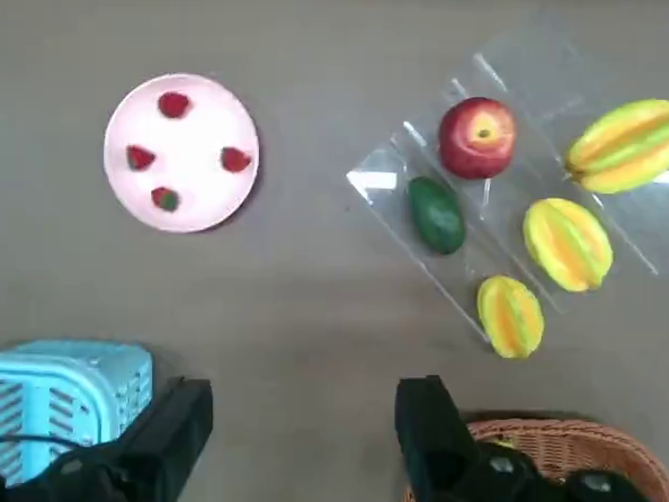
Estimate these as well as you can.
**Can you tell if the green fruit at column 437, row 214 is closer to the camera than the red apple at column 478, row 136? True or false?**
false

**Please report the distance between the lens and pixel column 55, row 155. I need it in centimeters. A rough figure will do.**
58

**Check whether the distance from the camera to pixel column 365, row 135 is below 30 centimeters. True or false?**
false

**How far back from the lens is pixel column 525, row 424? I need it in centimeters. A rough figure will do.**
54

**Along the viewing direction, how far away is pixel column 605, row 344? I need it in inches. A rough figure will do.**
23

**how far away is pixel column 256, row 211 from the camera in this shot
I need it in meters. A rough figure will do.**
0.58

